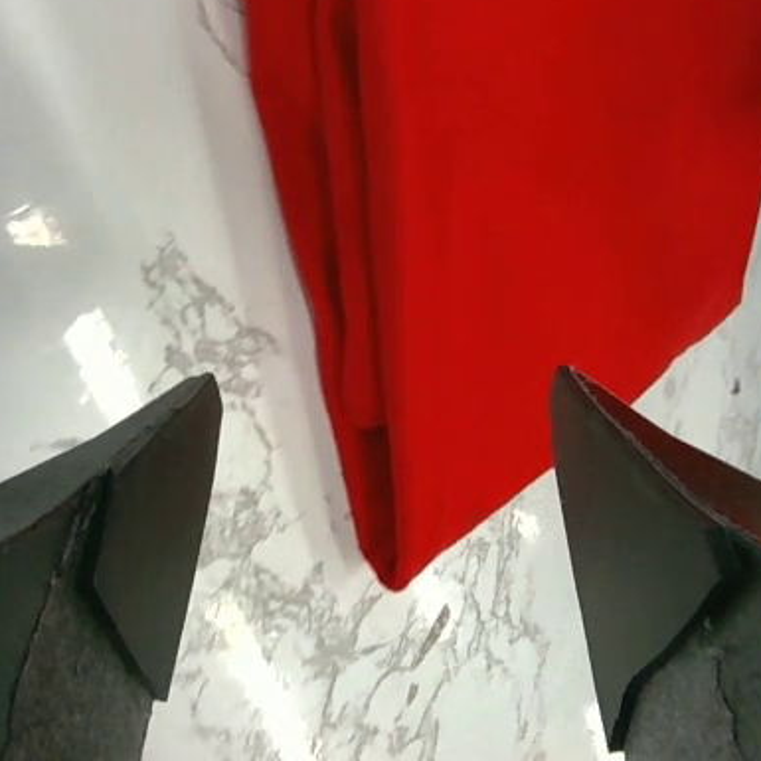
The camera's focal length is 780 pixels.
approach-axis distance from the jaw tips to the red cloth at column 516, row 30 (centimetres): 12.3
the red cloth at column 516, row 30 side relative to gripper (left/right): right
